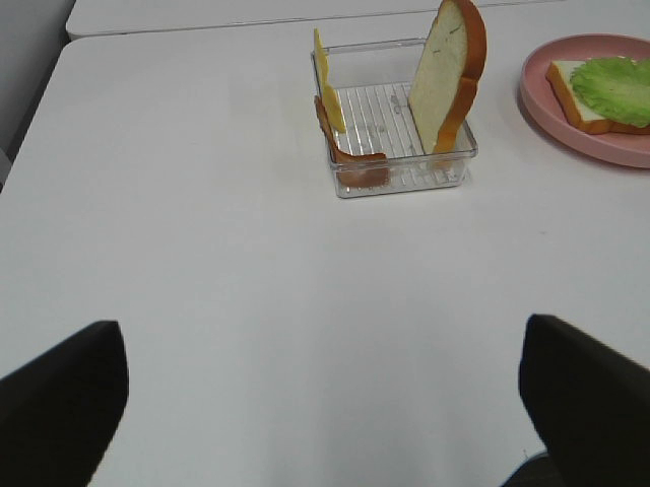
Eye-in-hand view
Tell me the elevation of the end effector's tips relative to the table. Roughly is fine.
24 centimetres
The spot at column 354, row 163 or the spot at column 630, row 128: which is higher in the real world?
the spot at column 354, row 163
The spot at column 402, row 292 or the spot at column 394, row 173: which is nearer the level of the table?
the spot at column 402, row 292
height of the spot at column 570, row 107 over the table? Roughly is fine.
2 centimetres
